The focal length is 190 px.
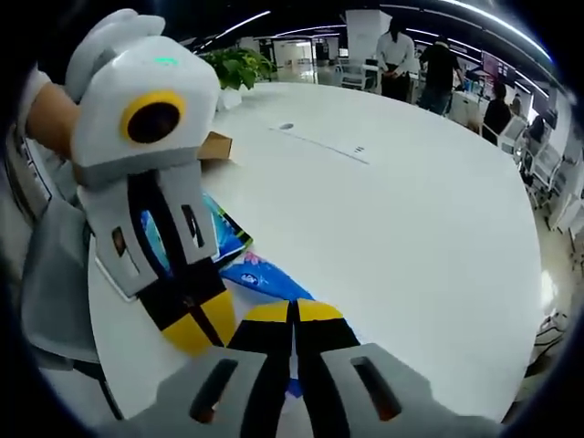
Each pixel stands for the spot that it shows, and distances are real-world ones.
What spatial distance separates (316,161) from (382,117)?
0.340 metres

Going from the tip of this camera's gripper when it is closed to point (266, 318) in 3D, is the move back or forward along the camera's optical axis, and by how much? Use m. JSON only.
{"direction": "back", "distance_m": 0.042}

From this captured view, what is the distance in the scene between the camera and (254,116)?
1.882 feet

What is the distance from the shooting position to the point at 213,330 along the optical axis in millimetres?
87

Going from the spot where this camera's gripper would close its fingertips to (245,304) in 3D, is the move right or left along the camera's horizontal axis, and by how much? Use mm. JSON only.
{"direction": "left", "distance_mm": 59}

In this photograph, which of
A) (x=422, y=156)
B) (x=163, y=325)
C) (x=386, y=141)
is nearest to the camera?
(x=163, y=325)

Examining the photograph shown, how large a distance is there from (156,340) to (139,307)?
59mm

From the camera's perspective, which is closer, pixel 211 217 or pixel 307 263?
pixel 211 217

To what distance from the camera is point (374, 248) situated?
0.676 ft

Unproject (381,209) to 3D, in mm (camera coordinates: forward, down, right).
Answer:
(244, -9, 122)

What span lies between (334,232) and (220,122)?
23.16 inches

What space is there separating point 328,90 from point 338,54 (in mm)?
5221

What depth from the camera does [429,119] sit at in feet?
1.610

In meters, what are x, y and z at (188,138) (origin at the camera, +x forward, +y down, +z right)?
(0.077, -0.037, -0.050)

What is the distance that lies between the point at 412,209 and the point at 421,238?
5.2 cm

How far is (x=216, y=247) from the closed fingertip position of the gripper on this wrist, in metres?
0.070

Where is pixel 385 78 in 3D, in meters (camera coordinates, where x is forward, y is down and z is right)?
(1.658, -1.649, 1.108)

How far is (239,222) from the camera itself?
25.7cm

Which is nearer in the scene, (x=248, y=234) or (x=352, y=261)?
(x=352, y=261)

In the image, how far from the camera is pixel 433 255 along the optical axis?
18.5 centimetres

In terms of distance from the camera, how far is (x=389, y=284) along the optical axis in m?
0.175

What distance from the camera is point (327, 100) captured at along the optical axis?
63.1cm

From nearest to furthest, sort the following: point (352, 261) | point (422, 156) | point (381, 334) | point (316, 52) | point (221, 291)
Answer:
point (221, 291)
point (381, 334)
point (352, 261)
point (422, 156)
point (316, 52)

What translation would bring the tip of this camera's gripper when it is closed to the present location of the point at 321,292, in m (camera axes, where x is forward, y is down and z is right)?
(0.053, 0.022, 0.018)

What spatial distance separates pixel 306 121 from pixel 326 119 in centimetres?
5.9

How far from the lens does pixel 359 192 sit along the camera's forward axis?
0.271 metres
